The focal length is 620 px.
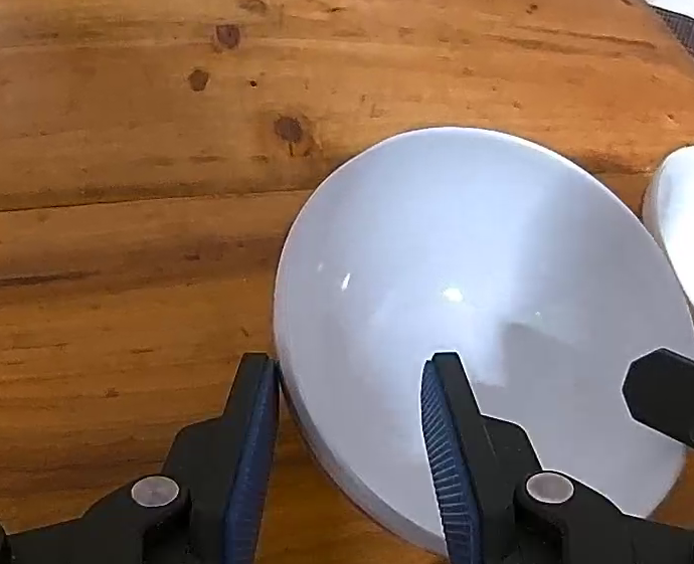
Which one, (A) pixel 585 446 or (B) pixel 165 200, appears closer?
(A) pixel 585 446

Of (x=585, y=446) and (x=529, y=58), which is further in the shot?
(x=529, y=58)

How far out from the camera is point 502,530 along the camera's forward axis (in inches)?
2.98

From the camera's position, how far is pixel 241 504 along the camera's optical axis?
3.29 inches

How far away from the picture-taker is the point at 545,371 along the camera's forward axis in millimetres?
170

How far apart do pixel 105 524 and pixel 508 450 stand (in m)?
0.060

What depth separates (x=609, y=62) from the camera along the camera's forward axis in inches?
13.69

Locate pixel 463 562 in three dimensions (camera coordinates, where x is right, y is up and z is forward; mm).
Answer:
(16, -40, 80)

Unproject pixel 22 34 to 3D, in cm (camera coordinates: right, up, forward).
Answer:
(-15.3, 11.2, 24.4)

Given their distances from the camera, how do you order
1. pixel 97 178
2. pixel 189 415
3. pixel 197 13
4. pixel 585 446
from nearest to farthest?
pixel 585 446
pixel 189 415
pixel 97 178
pixel 197 13

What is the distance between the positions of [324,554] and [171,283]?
10.2cm

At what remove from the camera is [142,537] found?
7.2 centimetres

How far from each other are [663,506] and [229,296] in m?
0.181

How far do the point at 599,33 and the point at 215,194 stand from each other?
289mm

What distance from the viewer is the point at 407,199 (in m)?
0.157

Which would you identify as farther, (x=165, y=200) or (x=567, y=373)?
(x=165, y=200)

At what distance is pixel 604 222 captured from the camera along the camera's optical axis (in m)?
0.164

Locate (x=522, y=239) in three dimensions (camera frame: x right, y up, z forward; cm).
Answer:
(5.0, 1.1, 17.2)

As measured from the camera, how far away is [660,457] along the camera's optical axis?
13.7 centimetres

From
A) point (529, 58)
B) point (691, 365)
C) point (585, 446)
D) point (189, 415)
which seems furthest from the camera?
point (529, 58)

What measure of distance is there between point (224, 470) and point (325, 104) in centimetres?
20.7

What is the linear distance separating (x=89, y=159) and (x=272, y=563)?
160 mm

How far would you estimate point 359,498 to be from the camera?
0.118m
